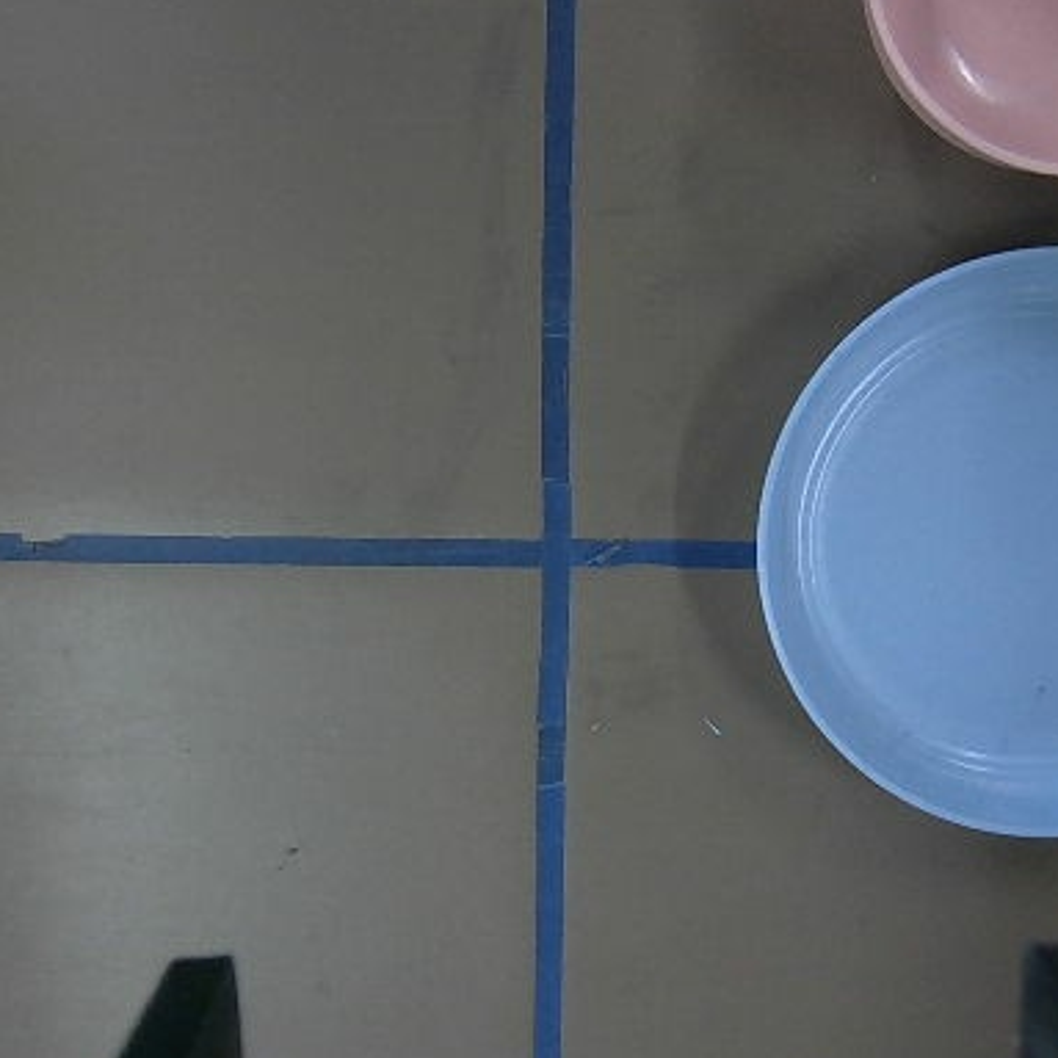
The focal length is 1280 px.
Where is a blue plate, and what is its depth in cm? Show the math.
Location: (1053, 537)
Edges: (1055, 249), (1055, 835)
Span in pixels = 835 − 249 = 586 px
Actual span ≈ 20.1 cm
Distance from the camera = focal length × actual span ÷ span in pixels = 1280 × 20.1 ÷ 586 = 43.9 cm
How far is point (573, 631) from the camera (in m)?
0.462
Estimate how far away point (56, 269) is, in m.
0.454
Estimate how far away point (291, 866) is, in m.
0.469
